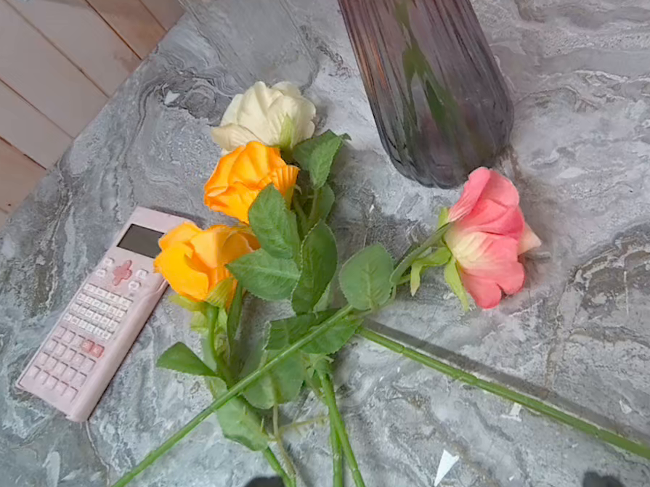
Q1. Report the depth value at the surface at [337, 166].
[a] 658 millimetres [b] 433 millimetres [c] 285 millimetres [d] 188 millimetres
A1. [b]

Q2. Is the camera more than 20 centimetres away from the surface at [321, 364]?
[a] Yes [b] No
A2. [a]

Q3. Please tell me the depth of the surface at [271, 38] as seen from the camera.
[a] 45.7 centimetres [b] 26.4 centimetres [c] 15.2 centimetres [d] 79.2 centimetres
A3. [a]

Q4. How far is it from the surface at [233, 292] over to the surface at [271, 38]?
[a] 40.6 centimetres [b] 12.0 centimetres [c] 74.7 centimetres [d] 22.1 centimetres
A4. [d]

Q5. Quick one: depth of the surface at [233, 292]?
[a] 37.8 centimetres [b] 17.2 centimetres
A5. [a]

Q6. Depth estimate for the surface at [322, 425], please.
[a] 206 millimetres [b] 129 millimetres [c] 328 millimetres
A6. [c]

